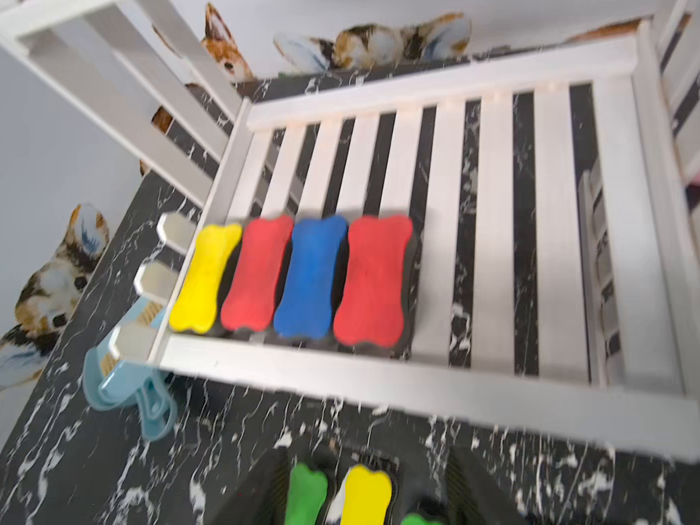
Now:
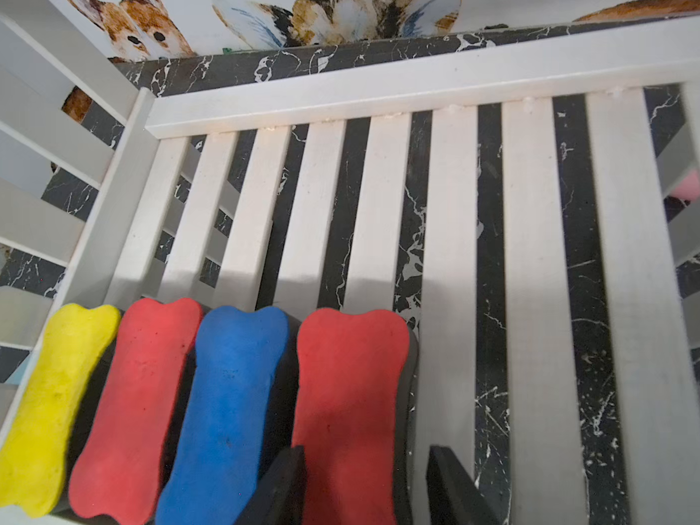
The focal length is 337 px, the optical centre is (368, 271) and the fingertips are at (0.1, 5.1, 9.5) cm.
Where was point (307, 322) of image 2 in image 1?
[355, 224]
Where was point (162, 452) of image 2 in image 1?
[275, 292]
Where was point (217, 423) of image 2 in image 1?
[306, 273]
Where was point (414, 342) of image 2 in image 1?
[418, 239]
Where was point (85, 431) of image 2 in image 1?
[228, 287]
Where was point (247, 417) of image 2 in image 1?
[323, 269]
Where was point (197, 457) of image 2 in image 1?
[297, 290]
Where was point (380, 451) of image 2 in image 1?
[394, 282]
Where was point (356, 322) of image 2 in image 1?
[383, 221]
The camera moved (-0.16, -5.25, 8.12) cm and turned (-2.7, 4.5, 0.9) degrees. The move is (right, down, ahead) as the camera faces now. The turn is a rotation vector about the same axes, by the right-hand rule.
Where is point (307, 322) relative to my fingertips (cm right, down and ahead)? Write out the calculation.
Match in image 1: (355, 224)
Lens distortion: small
Without the rotation = (355, 224) rotated by (2.7, -4.5, -0.9) degrees = (327, 208)
Parallax in y = 208 - 322 = -114 px
Pixels from centre = 208 - 271 = -63 px
Depth = (focal length * move down - pixels from centre * move ahead) / parallax = (337 * (-5.25) - (-63) * 8.12) / (-114) = (-1769.25 - (-511.56)) / (-114) = -1257.69 / (-114) = 11.0 cm
Right of the camera = (x - centre x) * depth / focal length = (307 - 368) * 11.0 / 337 = -2.0 cm
Down from the camera = (y - centre y) * depth / focal length = (322 - 271) * 11.0 / 337 = 1.7 cm
From the fingertips = (right, down, depth) - fingertips = (-2.0, 1.7, 11.0) - (0.1, 5.1, 9.5) = (-2.1, -3.4, 1.5) cm
Would closing now pinch that exact spot? no
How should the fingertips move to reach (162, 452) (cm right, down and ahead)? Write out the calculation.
Match in image 1: (275, 292)
Lens distortion: small
Without the rotation = (275, 292) rotated by (2.7, -4.5, -0.9) degrees = (246, 278)
Parallax in y = 278 - 452 = -174 px
Pixels from centre = 278 - 271 = 7 px
Depth = (focal length * move down - pixels from centre * move ahead) / parallax = (337 * (-5.25) - 7 * 8.12) / (-174) = (-1769.25 - 56.84) / (-174) = -1826.09 / (-174) = 10.5 cm
Right of the camera ~ -6.4 cm
Down from the camera ~ 5.2 cm
From the fingertips = (right, down, depth) - fingertips = (-6.4, 5.2, 10.5) - (0.1, 5.1, 9.5) = (-6.5, 0.1, 1.0) cm
Would closing now pinch that exact spot? no
